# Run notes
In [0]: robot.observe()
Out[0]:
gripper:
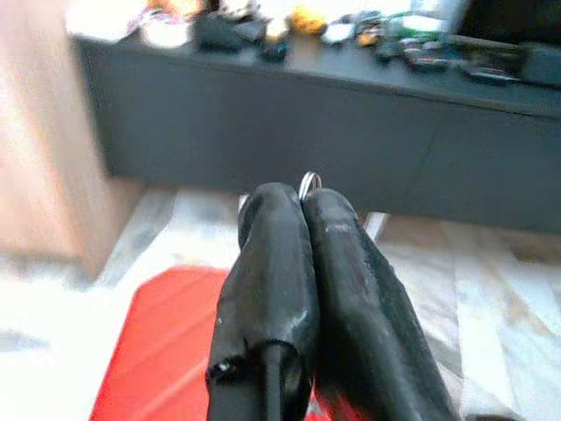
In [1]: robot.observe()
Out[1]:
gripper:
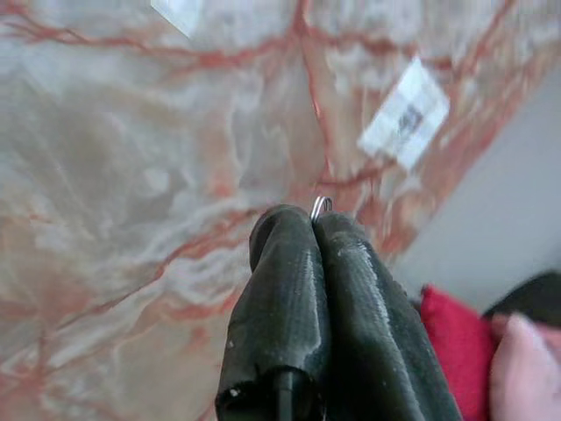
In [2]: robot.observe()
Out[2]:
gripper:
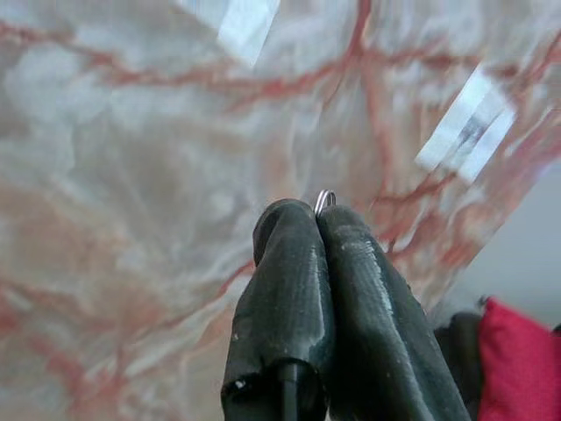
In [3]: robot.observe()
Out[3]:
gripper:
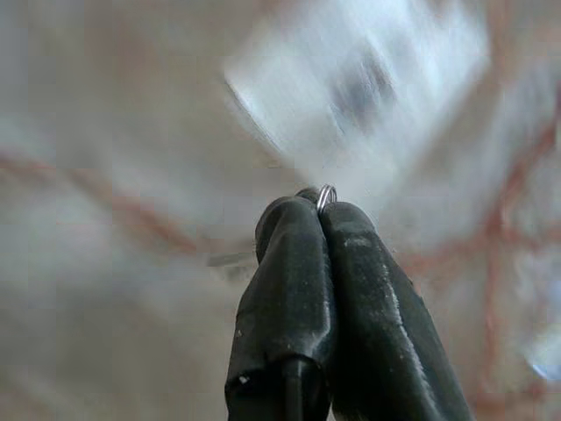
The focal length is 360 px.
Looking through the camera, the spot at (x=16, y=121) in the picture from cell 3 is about 4.9 inches away.
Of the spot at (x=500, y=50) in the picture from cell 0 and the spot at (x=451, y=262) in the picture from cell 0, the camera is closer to the spot at (x=500, y=50) in the picture from cell 0.
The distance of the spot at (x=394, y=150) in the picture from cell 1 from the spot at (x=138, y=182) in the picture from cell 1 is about 11.8 inches.
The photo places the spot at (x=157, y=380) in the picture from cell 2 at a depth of 16.6 inches.
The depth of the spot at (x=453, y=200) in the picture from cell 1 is 23.3 inches.
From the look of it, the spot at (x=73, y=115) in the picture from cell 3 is 5.0 inches from the camera.
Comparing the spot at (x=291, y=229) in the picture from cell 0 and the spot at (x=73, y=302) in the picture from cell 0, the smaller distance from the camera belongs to the spot at (x=291, y=229) in the picture from cell 0.
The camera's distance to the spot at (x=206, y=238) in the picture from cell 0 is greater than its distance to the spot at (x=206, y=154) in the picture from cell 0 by 9.6 inches.
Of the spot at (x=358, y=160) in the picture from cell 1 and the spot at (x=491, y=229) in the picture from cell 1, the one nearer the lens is the spot at (x=358, y=160) in the picture from cell 1.
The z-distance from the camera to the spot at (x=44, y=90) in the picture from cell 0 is 25.5 inches.
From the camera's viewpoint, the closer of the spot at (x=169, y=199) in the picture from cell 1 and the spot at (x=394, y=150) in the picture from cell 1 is the spot at (x=169, y=199) in the picture from cell 1.
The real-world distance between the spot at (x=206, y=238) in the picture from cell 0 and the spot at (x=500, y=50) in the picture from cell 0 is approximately 38.2 inches.
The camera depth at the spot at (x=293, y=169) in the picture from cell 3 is 6.2 inches.
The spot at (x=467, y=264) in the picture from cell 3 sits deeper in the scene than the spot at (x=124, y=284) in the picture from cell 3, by 2.6 inches.
